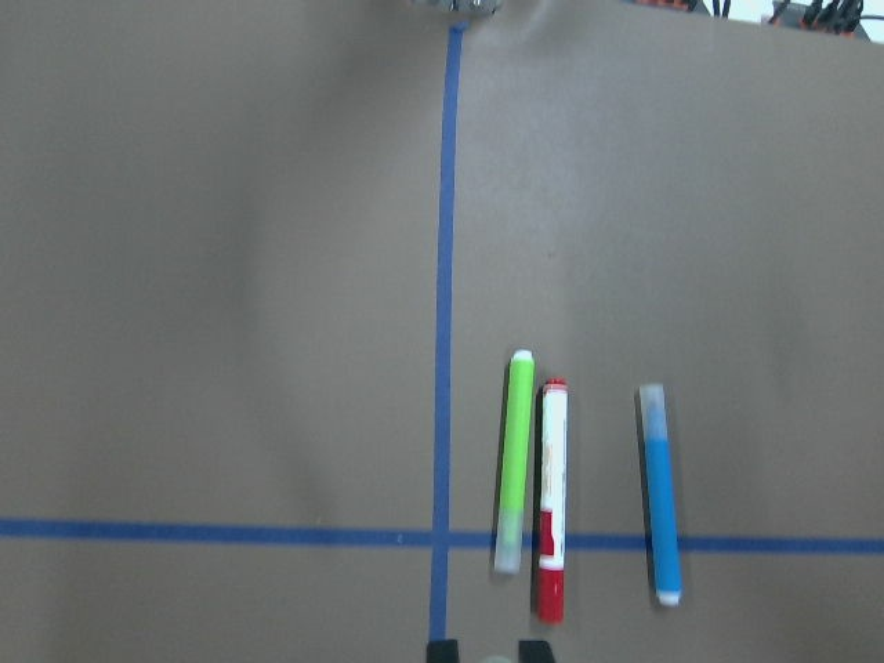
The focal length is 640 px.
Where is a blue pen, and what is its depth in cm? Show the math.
Pixel: (658, 466)
Endpoints: (651, 384), (669, 606)
Apparent span = √((669 − 651)² + (606 − 384)²) = 223 px
Physical span ≈ 14.0 cm
Distance = focal length × physical span / apparent span = 640 × 14.0 / 223 = 40.2 cm
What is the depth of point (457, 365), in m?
0.424
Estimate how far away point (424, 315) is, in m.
0.427
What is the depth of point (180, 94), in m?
0.436
